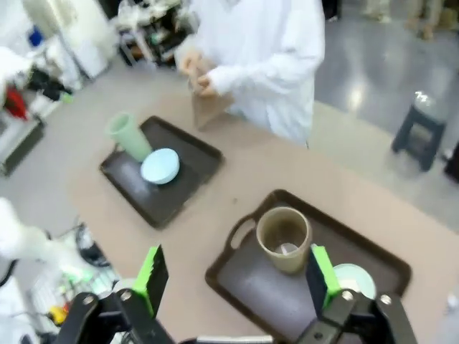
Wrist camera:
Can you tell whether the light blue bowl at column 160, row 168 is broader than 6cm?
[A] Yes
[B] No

A

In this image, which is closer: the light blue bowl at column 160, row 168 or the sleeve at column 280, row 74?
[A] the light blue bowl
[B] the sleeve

B

